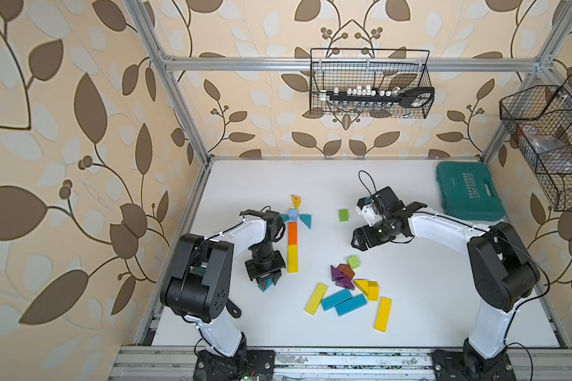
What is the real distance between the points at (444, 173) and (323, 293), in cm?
63.6
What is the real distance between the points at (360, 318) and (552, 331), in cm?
52.7
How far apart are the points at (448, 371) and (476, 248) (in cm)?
43.8
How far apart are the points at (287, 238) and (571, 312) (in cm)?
86.3
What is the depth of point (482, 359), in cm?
63.7
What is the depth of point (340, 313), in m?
0.839
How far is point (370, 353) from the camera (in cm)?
78.4
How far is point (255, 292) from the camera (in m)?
0.885
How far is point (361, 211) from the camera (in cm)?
88.8
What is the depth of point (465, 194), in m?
1.053
